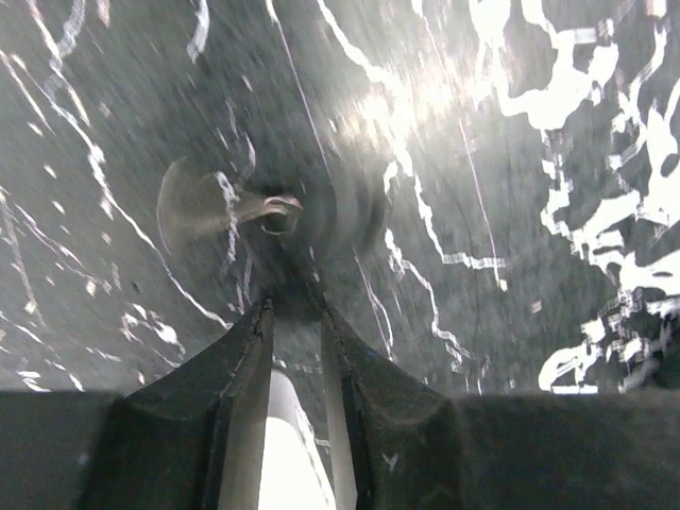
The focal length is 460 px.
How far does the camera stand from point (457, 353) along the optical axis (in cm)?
17.3

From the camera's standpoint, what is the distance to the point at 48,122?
0.356 feet

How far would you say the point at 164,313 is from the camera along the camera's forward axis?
0.144 meters

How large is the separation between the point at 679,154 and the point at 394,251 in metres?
0.086

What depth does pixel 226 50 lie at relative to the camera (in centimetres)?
10.7

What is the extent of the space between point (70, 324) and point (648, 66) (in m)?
0.182

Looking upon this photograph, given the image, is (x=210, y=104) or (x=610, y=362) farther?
(x=610, y=362)

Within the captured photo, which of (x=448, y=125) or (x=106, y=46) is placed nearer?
(x=106, y=46)

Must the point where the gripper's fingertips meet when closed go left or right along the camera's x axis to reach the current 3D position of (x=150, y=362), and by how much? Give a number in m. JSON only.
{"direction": "left", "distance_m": 0.051}

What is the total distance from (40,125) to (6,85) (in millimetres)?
11

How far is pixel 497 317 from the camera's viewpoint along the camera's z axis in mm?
165

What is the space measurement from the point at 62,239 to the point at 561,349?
0.578 ft

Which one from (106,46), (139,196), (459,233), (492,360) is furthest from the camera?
(492,360)

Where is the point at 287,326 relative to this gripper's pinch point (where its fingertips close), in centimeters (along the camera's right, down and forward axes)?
(-0.3, 0.5, 0.6)

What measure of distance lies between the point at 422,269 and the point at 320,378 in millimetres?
57

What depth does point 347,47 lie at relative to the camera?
11.1 cm

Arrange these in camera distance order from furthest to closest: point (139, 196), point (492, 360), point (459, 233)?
1. point (492, 360)
2. point (459, 233)
3. point (139, 196)

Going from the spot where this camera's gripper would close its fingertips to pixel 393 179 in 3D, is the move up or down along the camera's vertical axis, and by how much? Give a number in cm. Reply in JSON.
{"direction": "up", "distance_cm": 4.0}

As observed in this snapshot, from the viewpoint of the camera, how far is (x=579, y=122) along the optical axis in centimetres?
13.0

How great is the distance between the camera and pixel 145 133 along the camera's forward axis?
114 millimetres

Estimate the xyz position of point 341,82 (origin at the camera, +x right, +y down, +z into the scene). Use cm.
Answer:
(0.0, -4.3, 11.5)

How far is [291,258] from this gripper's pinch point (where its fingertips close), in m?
0.020

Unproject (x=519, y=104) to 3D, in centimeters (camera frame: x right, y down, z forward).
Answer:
(4.7, -4.0, 12.5)

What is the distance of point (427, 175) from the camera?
0.434 feet

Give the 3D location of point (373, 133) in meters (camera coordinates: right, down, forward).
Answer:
(0.009, -0.032, 0.123)

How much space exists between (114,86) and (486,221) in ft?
0.360
